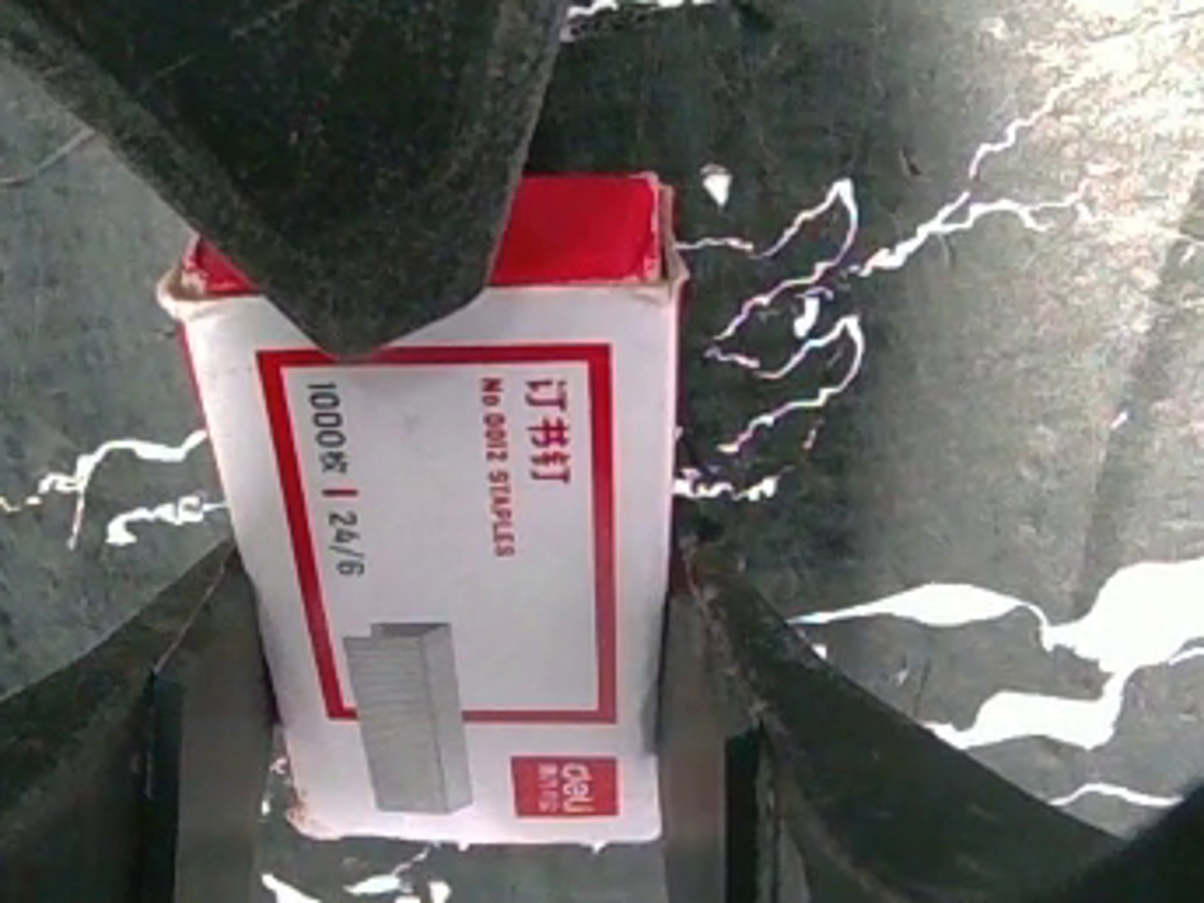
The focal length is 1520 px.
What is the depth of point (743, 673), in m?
0.105
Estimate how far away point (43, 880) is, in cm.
7.4
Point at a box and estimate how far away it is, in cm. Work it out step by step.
Location: (442, 467)
Endpoints: (229, 509), (670, 509)
Apparent size = 670 − 229 = 441 px
Actual size ≈ 3.6 cm
Depth = focal length × actual size / apparent size = 1520 × 3.6 / 441 = 12.4 cm
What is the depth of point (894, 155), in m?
0.140
